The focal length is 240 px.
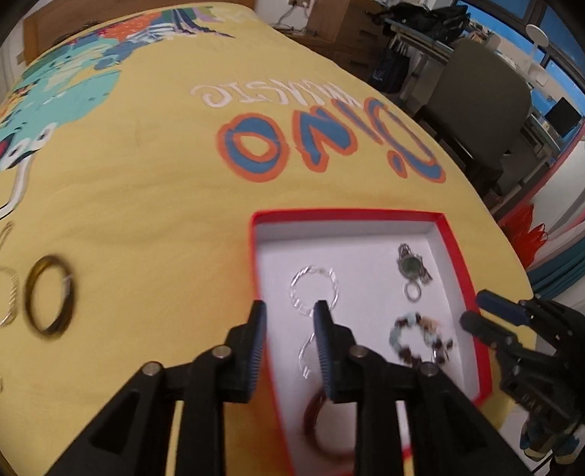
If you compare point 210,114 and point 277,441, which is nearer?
point 277,441

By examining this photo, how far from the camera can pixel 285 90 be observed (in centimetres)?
34.2

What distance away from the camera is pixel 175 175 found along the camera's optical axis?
0.662 feet

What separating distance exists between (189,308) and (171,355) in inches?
1.49

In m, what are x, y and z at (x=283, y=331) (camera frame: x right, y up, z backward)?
(-0.007, -0.069, -0.165)

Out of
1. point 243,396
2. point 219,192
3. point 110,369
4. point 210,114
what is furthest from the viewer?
point 210,114

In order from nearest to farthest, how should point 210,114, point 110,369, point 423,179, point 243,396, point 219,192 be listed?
point 243,396 → point 110,369 → point 219,192 → point 210,114 → point 423,179

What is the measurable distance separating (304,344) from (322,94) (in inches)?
15.35

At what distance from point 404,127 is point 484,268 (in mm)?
293

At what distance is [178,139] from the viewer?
9.00 inches

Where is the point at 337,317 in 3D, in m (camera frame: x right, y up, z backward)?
(0.036, -0.063, -0.179)

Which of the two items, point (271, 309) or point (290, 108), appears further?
point (290, 108)

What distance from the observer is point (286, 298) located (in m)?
0.178

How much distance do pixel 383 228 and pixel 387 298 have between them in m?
0.068

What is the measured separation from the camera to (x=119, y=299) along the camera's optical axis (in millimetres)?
139

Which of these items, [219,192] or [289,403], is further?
[219,192]

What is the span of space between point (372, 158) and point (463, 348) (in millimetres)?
254

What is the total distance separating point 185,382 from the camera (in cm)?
6.5

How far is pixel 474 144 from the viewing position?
67.6 centimetres

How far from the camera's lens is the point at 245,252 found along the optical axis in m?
0.184

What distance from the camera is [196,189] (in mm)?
200

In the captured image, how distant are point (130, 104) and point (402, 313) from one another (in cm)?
45.3

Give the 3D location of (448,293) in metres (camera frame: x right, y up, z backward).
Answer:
(0.171, -0.059, -0.211)
